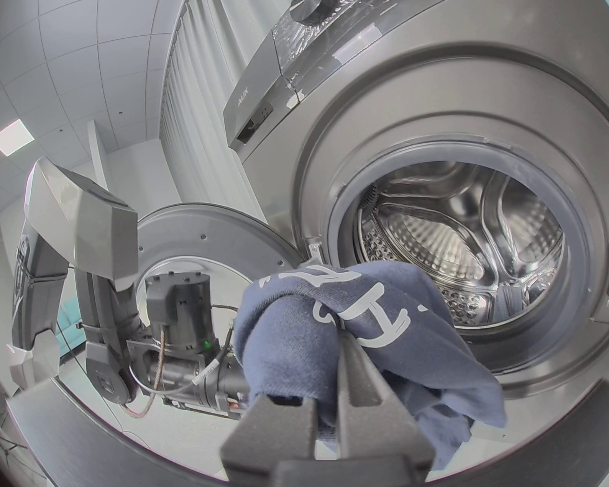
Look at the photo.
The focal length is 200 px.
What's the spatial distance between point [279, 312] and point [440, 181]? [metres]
About 0.449m.
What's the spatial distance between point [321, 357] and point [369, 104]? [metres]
About 0.200m.
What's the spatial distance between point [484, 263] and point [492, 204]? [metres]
About 0.157m.
